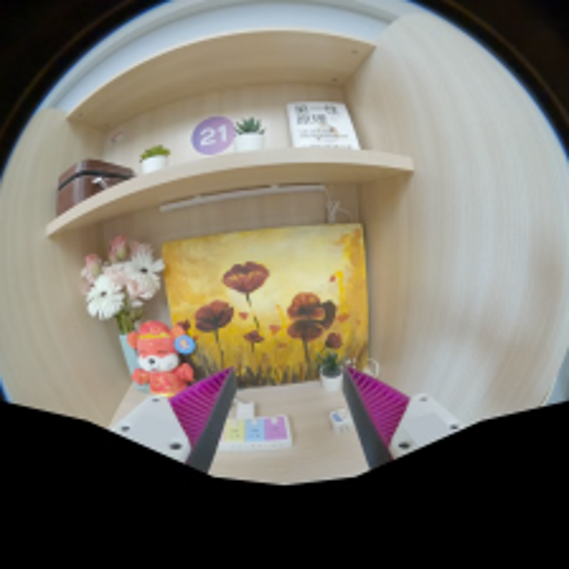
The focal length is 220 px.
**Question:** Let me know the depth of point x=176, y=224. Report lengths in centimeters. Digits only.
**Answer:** 51

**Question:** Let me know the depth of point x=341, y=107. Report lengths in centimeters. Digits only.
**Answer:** 41

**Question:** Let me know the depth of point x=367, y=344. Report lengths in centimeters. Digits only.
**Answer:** 55

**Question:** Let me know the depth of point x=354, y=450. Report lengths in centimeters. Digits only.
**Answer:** 33

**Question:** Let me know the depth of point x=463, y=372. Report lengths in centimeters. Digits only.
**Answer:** 22

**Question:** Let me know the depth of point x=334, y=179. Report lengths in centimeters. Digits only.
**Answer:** 43

